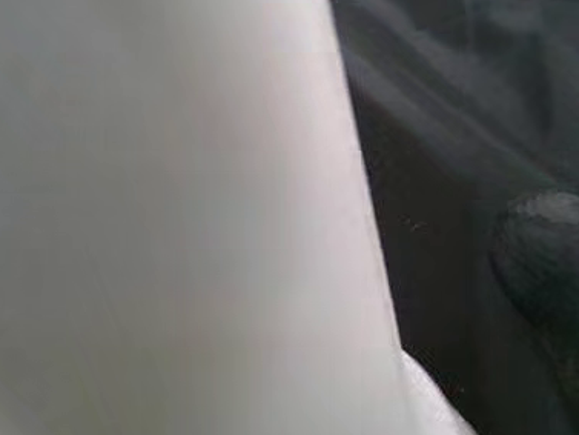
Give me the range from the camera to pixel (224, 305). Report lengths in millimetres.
58 mm.
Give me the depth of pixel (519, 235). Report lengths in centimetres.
9 cm.
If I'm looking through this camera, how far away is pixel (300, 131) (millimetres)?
61 mm.
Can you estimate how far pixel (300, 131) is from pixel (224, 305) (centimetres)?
2 cm.
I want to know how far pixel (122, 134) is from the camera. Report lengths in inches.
2 in.
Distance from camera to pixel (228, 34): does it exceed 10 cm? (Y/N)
N.
